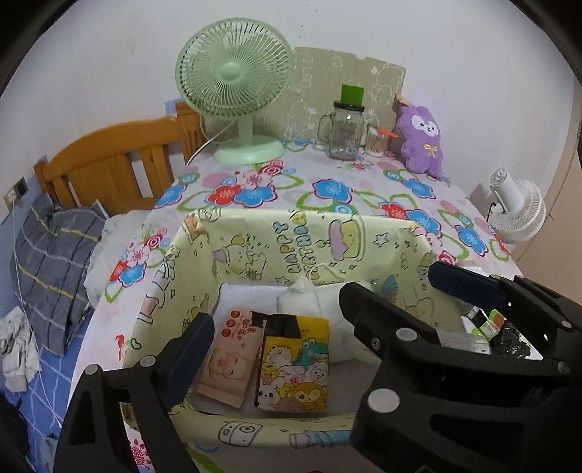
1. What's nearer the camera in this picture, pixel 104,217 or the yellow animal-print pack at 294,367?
the yellow animal-print pack at 294,367
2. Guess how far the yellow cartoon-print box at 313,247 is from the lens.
18.8 centimeters
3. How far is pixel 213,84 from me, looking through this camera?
28.7 centimeters
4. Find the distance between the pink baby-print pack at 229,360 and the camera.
16.5 centimeters
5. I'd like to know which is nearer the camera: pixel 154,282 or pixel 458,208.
pixel 154,282
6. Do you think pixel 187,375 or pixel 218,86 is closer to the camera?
pixel 187,375
